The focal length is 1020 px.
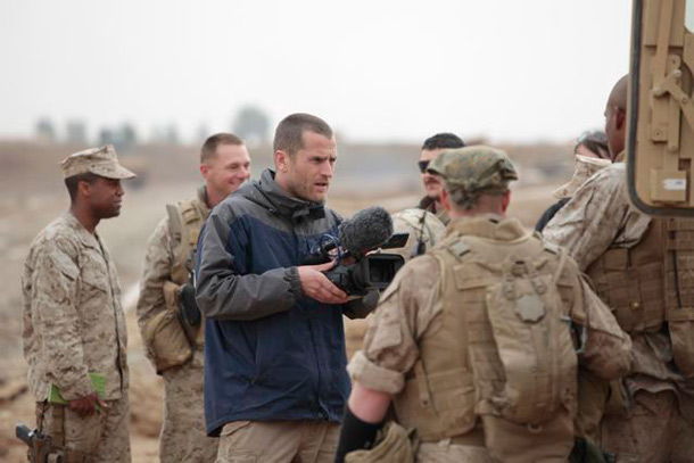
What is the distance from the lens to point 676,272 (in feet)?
13.9

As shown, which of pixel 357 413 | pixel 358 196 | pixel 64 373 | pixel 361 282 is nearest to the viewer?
pixel 357 413

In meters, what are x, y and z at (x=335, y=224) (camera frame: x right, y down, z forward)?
(-0.06, -0.03, 5.17)

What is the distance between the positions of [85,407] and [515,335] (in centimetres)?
334

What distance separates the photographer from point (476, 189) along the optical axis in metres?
3.64

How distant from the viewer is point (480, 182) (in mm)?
3631

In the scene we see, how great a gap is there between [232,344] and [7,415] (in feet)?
21.6

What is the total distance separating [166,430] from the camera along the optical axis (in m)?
6.46

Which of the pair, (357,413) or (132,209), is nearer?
(357,413)

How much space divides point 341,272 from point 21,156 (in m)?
75.4

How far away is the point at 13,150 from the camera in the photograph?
77.1 m

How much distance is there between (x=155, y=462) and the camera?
28.3ft

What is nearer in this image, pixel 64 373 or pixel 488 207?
pixel 488 207

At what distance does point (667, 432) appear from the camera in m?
4.37

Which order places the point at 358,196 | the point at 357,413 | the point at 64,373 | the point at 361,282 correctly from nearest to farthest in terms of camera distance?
the point at 357,413 → the point at 361,282 → the point at 64,373 → the point at 358,196

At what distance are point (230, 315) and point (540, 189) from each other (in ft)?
114

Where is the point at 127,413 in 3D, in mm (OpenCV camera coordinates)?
(-1388, 1154, 6465)

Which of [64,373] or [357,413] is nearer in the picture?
[357,413]

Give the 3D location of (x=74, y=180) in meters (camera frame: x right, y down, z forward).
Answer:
(-1.70, -0.32, 6.36)

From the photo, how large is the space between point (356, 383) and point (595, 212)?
1349 millimetres

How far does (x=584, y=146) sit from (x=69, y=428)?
370 centimetres

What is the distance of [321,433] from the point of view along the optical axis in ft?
16.1

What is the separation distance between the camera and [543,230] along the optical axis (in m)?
4.53
